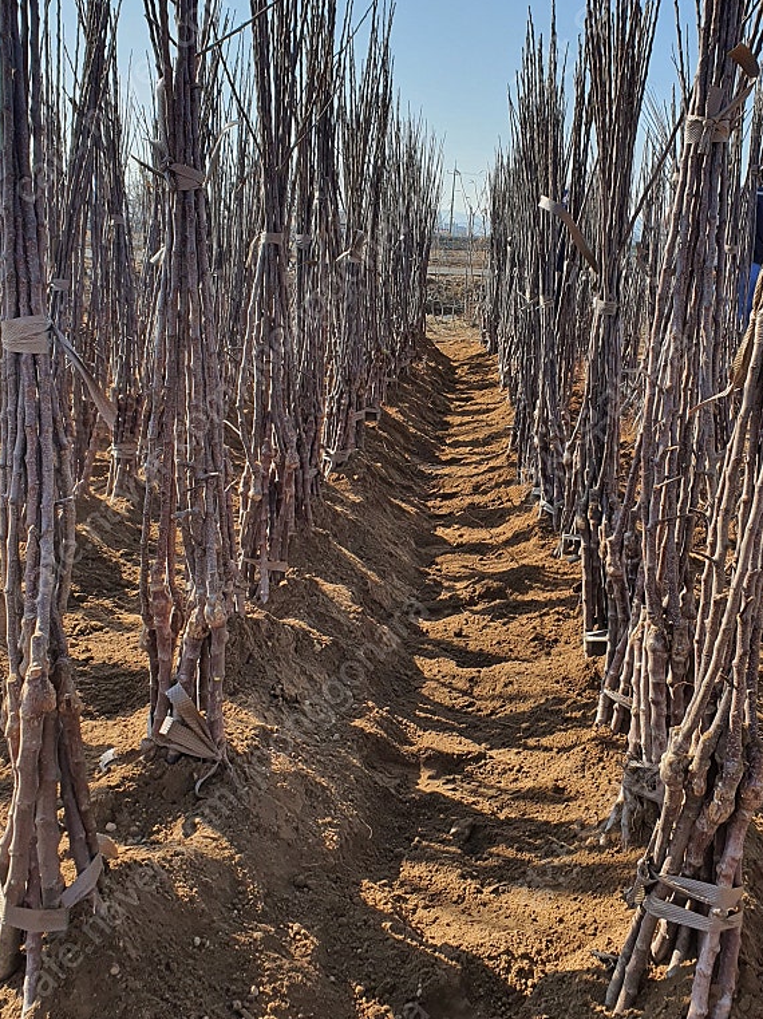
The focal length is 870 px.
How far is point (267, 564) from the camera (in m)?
3.81
